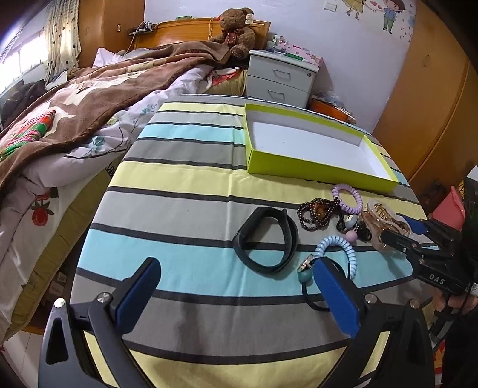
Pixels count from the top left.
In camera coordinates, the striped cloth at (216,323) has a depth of 12 cm.
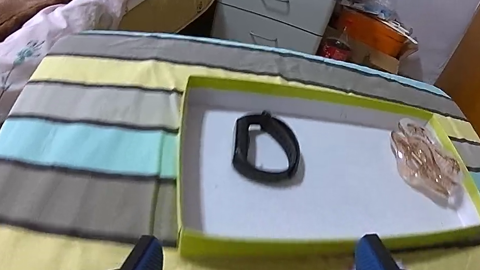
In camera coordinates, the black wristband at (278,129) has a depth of 27 cm.
